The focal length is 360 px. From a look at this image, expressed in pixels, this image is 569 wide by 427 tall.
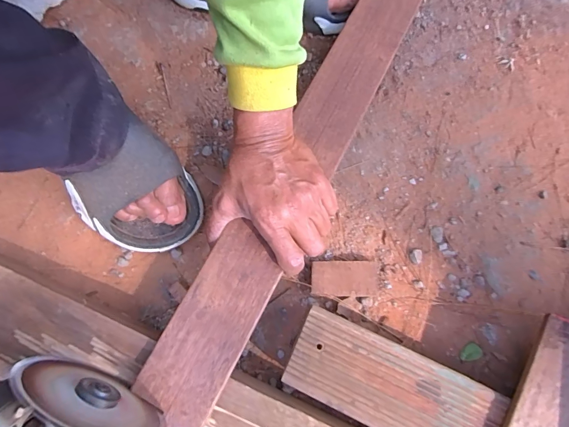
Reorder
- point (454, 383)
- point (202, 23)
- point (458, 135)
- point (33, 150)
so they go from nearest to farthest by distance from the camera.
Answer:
point (33, 150) → point (454, 383) → point (458, 135) → point (202, 23)

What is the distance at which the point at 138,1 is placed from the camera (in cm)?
45.0

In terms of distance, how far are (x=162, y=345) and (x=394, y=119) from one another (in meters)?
0.332

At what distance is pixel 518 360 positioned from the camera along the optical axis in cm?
34.2

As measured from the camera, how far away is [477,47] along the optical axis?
0.430 meters

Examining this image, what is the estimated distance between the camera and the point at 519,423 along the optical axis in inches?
10.77

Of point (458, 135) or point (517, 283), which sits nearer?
point (517, 283)

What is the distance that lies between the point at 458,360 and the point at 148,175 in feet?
1.148

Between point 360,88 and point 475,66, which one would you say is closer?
point 360,88

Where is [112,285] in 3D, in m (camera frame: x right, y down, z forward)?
(-0.177, 0.074, 0.370)

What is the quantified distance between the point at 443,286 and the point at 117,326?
309 mm

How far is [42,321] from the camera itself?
308 millimetres

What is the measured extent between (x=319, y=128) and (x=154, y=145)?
16.5 centimetres

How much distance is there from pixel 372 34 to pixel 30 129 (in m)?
0.342

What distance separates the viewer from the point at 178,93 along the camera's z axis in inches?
16.82

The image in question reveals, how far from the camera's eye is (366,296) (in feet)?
1.141

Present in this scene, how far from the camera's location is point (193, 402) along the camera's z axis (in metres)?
0.279

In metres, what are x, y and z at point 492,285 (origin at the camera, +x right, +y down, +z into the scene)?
(0.207, 0.071, 0.358)

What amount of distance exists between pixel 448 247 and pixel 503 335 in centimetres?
9.6

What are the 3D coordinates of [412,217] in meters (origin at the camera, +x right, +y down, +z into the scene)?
(0.136, 0.004, 0.383)

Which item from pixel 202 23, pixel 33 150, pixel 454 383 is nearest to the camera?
pixel 33 150

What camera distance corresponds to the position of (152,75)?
0.428 metres
